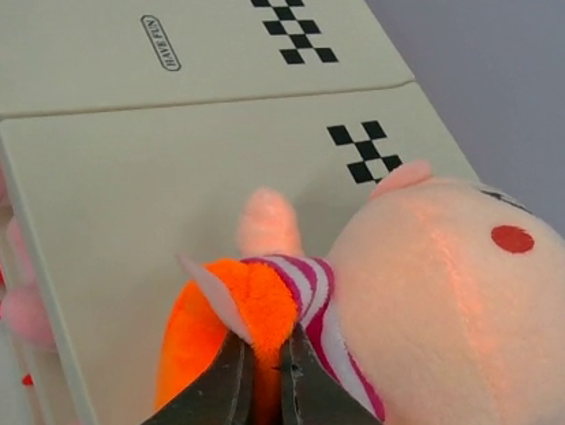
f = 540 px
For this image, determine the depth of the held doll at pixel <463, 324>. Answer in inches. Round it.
6 inches
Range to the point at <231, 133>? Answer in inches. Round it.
10 inches
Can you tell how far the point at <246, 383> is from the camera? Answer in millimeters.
96 millimeters
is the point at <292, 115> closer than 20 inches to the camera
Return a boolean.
True
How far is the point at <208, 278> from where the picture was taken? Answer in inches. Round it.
5 inches
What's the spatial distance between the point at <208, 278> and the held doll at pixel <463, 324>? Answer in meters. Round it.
0.08 meters
